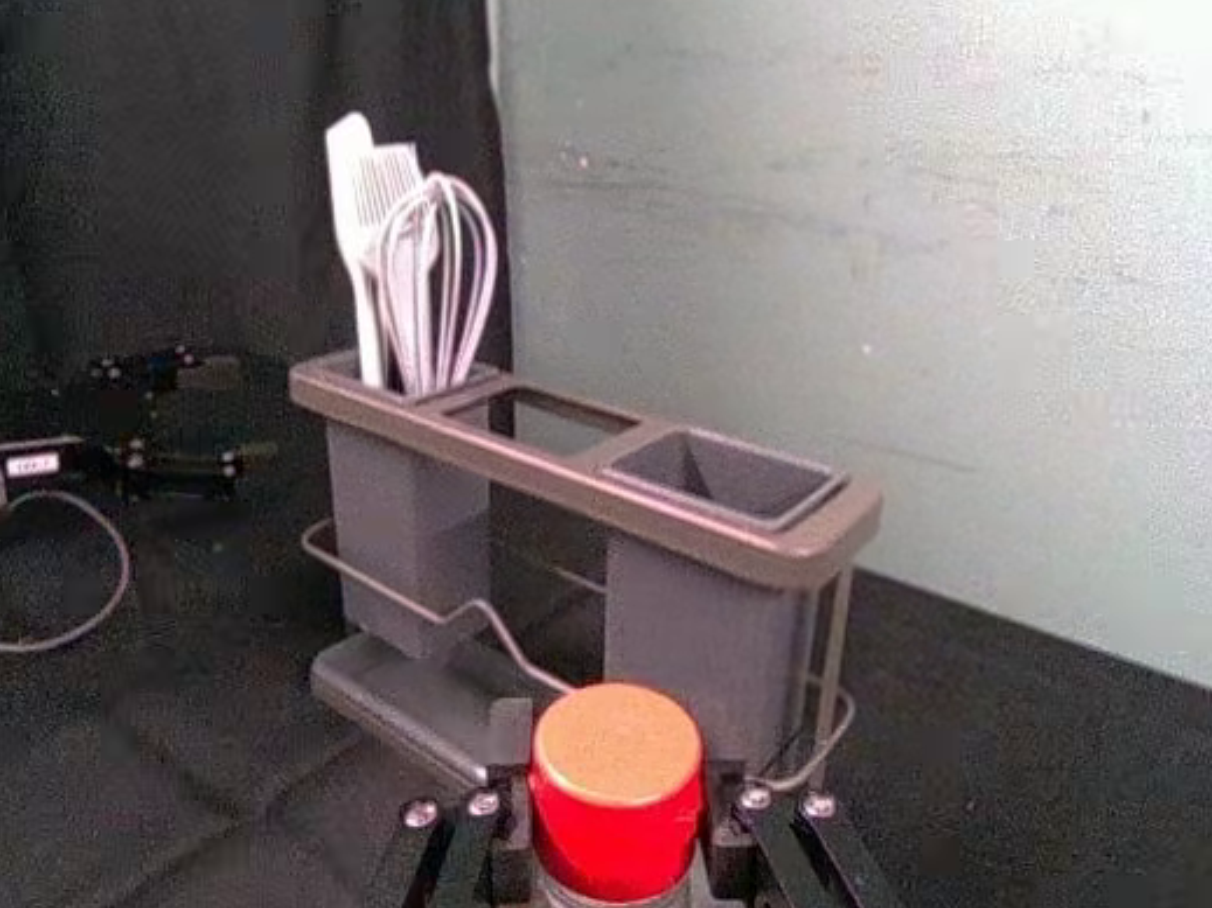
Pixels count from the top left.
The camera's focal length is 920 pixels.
| required jaw opening for the cap | 2.6 cm |
